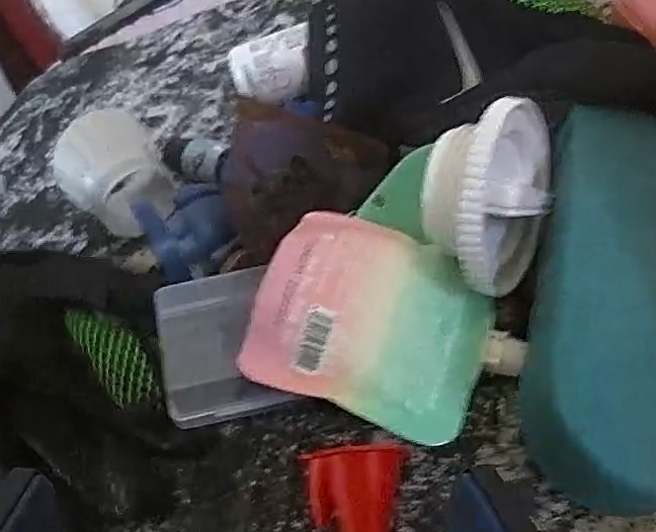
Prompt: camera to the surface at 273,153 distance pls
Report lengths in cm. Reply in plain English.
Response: Relative to the camera, the surface at 273,153 sits at a depth of 25 centimeters.

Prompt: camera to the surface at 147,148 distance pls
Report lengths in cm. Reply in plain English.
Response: Relative to the camera, the surface at 147,148 sits at a depth of 32 centimeters.

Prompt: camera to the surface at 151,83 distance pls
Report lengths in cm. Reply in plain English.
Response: Relative to the camera, the surface at 151,83 sits at a depth of 46 centimeters.

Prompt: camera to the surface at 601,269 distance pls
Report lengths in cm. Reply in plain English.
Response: Relative to the camera, the surface at 601,269 sits at a depth of 17 centimeters.

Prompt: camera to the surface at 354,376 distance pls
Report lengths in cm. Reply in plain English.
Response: Relative to the camera, the surface at 354,376 sits at a depth of 19 centimeters.

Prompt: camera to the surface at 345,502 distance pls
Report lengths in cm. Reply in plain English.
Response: Relative to the camera, the surface at 345,502 sits at a depth of 18 centimeters.

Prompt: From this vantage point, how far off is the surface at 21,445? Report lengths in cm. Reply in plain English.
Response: The camera sees the surface at 21,445 at a depth of 21 centimeters.

